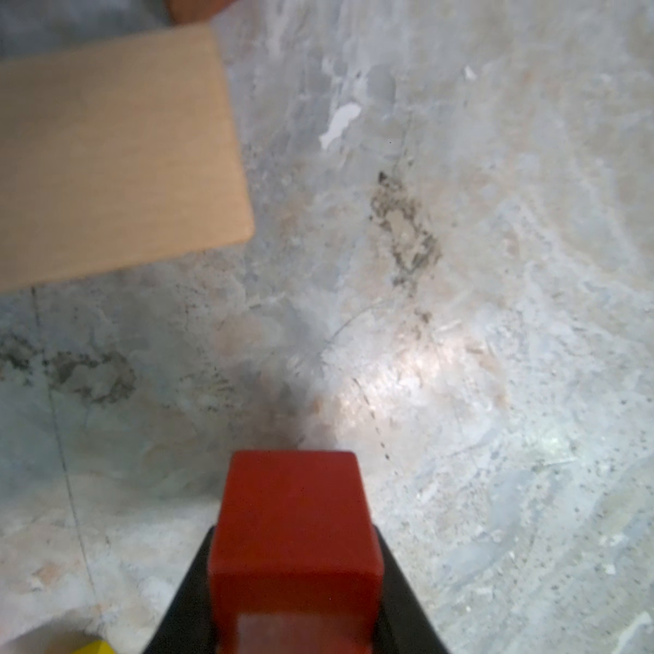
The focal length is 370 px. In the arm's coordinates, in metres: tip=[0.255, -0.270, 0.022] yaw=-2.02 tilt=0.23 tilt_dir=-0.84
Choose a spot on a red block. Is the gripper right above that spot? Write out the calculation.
Red block: at (327, 582)
Where the gripper would land: (290, 541)
Gap right in the picture ≈ 0.004 m
Gap up in the picture ≈ 0.017 m (as if seen from straight overhead; perspective puts the point's pixel below the landing spot)
Picture right, in the arm's axes = (cos(yaw), sin(yaw)) = (cos(-2.02), sin(-2.02)) = (-0.434, -0.901)
Picture up, in the arm's axes = (-sin(yaw), cos(yaw)) = (0.901, -0.434)
Move = gap right × picture right + gap up × picture up = 0.004 × (-0.434, -0.901) + 0.017 × (0.901, -0.434) = (0.014, -0.011) m
Goal = tip + move = (0.255, -0.270) + (0.014, -0.011) = (0.269, -0.281) m
Distance to move = √(0.014² + (-0.011)²) = 0.018 m
Lined up (within 0.02 m)? 0.018 < 0.02, so yes
